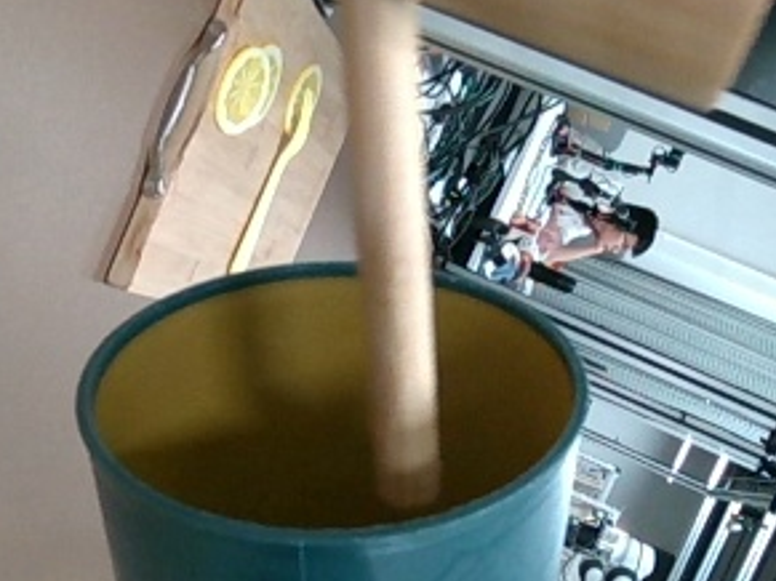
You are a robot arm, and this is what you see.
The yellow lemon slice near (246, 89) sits 26.7 in from the camera.
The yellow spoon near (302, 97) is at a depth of 31.0 in.
